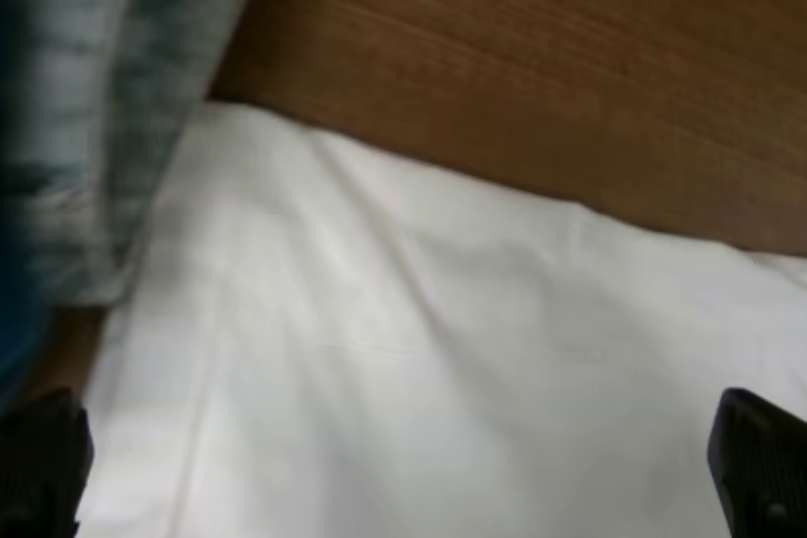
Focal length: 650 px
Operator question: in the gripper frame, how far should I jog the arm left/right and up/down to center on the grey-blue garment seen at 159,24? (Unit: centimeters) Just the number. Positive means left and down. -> [6.6, -3.6]
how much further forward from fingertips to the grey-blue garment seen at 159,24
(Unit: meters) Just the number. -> 0.105
